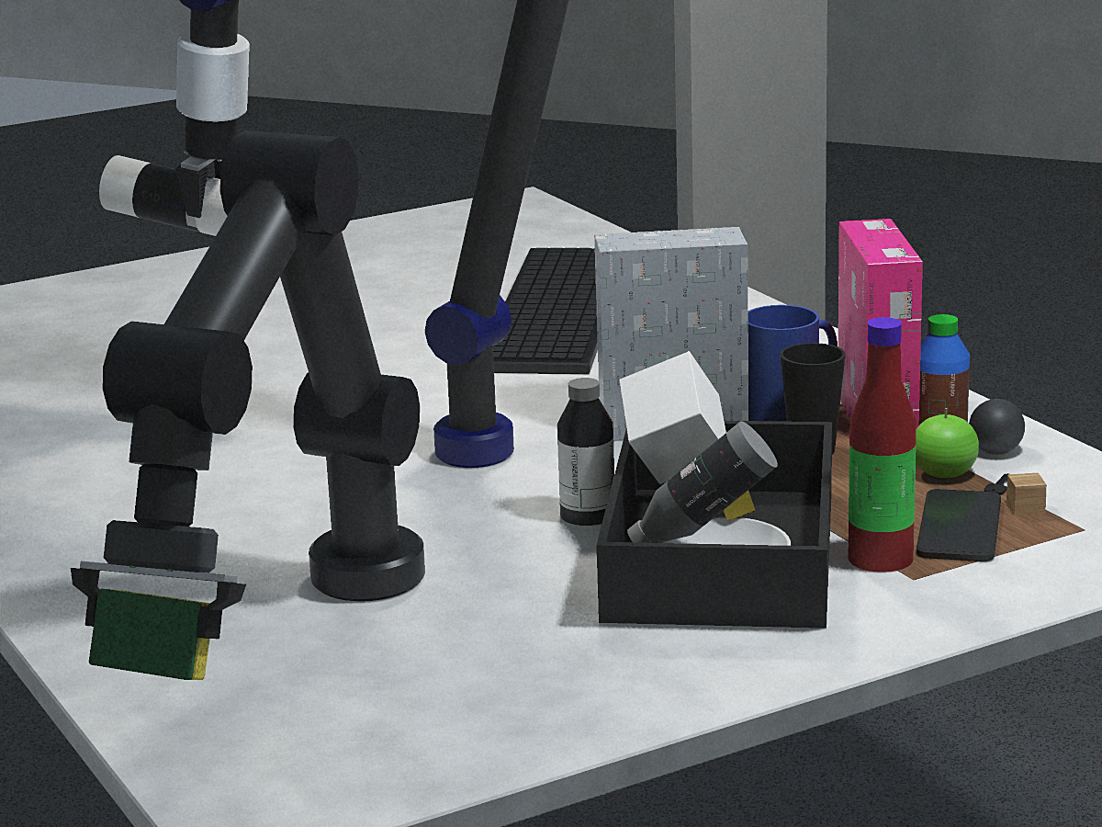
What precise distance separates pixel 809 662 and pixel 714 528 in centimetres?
24.8

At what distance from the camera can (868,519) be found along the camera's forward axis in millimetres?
2168

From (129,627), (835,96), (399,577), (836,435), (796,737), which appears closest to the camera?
(129,627)

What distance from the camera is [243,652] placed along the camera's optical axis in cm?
207.7

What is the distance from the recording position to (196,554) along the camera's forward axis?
72.12 inches

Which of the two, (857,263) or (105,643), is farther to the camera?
(857,263)

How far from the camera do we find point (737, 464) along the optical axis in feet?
6.983

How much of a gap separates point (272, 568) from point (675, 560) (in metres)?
0.405

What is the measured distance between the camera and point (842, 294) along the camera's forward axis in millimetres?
2537

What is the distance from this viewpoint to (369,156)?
238.79 inches

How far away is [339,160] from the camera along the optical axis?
1.970 meters

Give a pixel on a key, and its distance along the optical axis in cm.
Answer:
(997, 486), 235.0 cm

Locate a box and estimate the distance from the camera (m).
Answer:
(670, 414), 2.204 m

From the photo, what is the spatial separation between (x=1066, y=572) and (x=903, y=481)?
0.174m

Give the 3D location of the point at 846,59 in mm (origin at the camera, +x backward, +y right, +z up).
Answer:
(-5952, 737, 884)

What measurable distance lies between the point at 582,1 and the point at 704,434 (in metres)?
4.133

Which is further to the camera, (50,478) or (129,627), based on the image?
(50,478)

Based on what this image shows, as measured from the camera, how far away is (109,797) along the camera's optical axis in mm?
3111

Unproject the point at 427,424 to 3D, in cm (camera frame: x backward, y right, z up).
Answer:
(-256.8, -13.3, -1.2)
